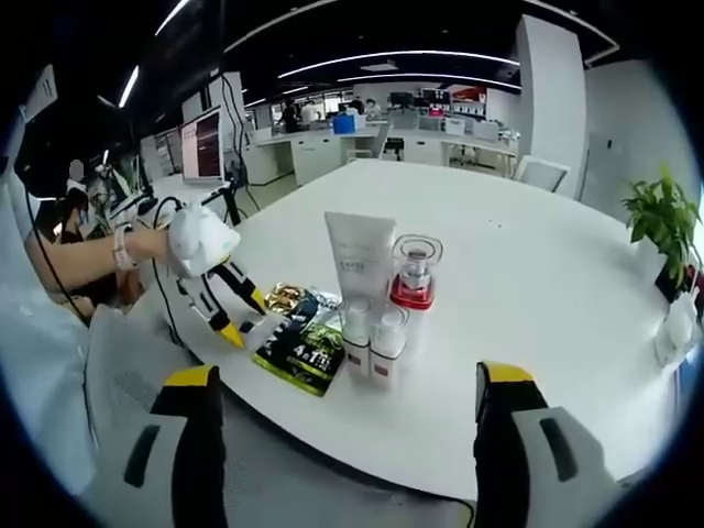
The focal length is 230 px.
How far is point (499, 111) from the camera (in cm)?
343.3
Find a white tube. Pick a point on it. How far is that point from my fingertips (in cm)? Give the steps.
Where the fingertips would meet: pixel (368, 359), depth ≈ 12.8 cm
White tube: pixel (360, 239), depth ≈ 18.4 cm
Ahead = object depth − fingertip depth = 18.4 − 12.8 = 5.6 cm
Right of the fingertips ≈ -0.2 cm
Down from the fingertips ≈ -7.5 cm
Distance = √(ahead² + right² + down²) = √(5.6² + (-0.2)² + (-7.5)²) = 9.4 cm
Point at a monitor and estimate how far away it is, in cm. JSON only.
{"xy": [201, 134], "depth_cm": 53.4}
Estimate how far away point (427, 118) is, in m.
3.31
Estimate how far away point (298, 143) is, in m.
2.70
